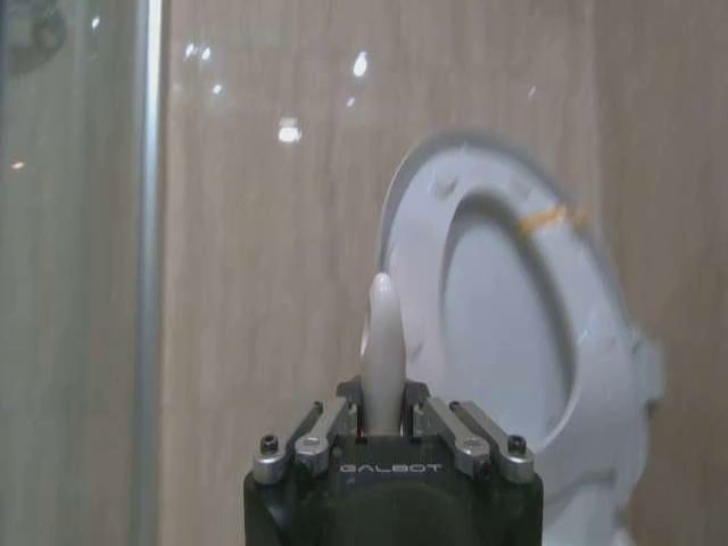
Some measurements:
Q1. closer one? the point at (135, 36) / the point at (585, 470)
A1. the point at (585, 470)

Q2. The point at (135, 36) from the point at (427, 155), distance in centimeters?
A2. about 62.6 centimeters

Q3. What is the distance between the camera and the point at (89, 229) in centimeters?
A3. about 70.9 centimeters

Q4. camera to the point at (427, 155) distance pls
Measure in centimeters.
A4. about 63.6 centimeters

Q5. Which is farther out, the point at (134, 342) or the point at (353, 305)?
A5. the point at (353, 305)

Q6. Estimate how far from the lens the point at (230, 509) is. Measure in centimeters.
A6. about 70.3 centimeters

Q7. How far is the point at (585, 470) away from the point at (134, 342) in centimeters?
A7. about 72.9 centimeters

